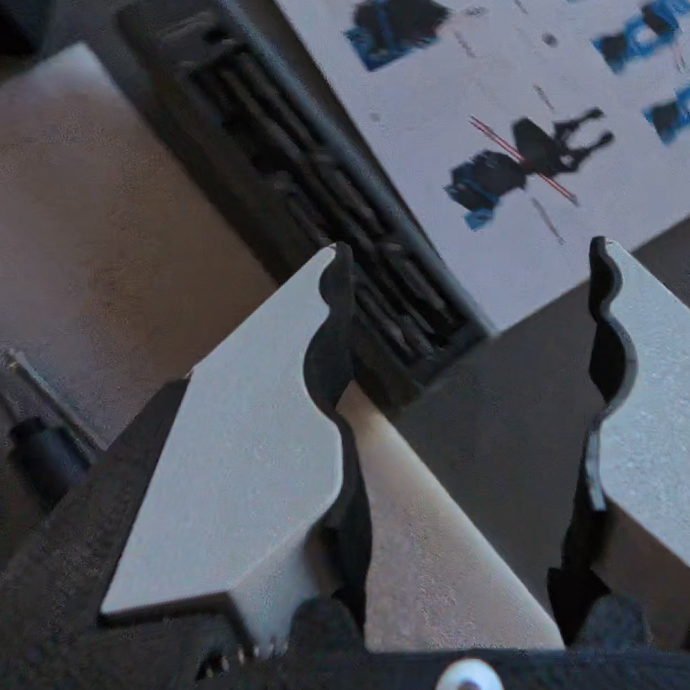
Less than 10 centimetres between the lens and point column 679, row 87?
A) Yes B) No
B
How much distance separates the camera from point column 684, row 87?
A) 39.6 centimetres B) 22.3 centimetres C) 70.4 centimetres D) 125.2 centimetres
B
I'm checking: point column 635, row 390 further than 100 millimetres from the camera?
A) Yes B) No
B
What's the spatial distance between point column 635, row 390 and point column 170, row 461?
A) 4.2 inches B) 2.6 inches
B
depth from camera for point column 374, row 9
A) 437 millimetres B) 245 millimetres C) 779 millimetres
B
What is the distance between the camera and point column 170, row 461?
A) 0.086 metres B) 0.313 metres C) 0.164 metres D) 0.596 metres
A
